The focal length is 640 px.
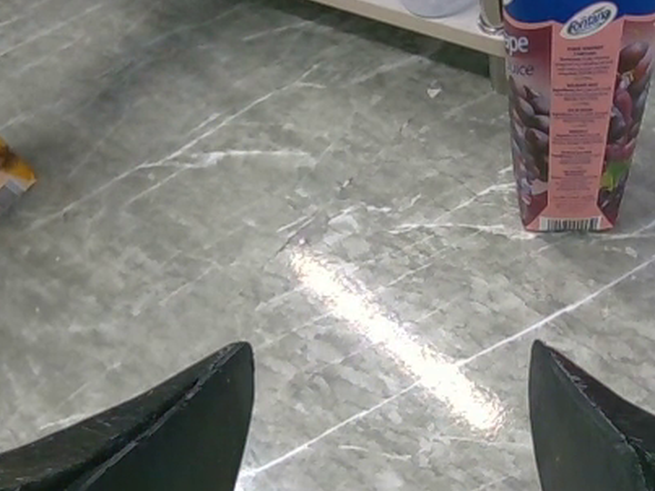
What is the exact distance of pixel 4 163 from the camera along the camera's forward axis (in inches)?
22.42

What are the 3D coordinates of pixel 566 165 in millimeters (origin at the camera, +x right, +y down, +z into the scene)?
(135, -46, 350)

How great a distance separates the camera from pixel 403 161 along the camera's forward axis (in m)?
0.486

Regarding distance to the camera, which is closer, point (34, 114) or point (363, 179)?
point (363, 179)

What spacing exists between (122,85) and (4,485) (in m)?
0.601

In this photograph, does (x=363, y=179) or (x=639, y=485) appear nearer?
(x=639, y=485)

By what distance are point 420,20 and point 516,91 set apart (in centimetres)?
16.4

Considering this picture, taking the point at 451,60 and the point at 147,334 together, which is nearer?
the point at 147,334

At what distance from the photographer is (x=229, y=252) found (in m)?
0.495

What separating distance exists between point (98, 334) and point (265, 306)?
13.3 cm

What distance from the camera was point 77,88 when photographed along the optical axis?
0.642 metres

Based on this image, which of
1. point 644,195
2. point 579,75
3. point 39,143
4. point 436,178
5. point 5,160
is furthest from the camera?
point 39,143

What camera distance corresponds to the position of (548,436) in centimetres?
11.8

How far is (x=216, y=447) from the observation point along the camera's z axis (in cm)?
12.4

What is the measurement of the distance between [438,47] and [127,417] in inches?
19.11

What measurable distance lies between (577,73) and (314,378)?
24.9 centimetres

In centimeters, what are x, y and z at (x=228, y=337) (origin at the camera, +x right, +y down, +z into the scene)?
(-6.9, 6.5, 46.0)

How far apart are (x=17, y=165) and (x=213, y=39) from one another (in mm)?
203

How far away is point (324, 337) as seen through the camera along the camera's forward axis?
0.437 metres

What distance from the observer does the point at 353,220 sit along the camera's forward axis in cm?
47.5

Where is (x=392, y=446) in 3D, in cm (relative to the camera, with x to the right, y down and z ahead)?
(4.0, 12.4, 38.7)

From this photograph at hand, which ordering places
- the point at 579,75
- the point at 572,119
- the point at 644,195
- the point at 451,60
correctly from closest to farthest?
the point at 579,75 < the point at 572,119 < the point at 644,195 < the point at 451,60

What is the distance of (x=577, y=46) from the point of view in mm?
277
